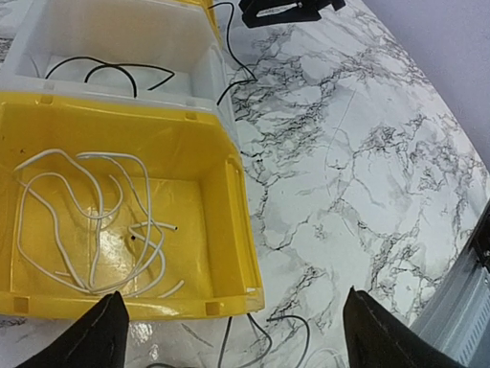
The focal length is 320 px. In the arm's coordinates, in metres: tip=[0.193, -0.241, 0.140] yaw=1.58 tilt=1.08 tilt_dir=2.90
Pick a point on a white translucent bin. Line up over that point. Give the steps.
White translucent bin: pixel (72, 20)
Where the gripper would land: (187, 320)
Gap right in the image ~ -0.112 m
Gap up in the image ~ 0.217 m
Image right, in the arm's axes = (cos(yaw), sin(yaw)) = (cos(1.58), sin(1.58)) = (-0.009, 1.000)
Image up, in the arm's axes = (-sin(yaw), cos(yaw)) = (-1.000, -0.009)
Move = gap right * image right + gap up * image up = -0.112 * (-0.009, 1.000) + 0.217 * (-1.000, -0.009) = (-0.216, -0.114) m
New position = tip + move = (0.193, -0.241) + (-0.216, -0.114) = (-0.023, -0.355) m
Distance to move = sqrt((-0.216)**2 + (-0.114)**2) = 0.244 m
Lined up before the move (within 0.02 m)? 0.244 >= 0.02, so no
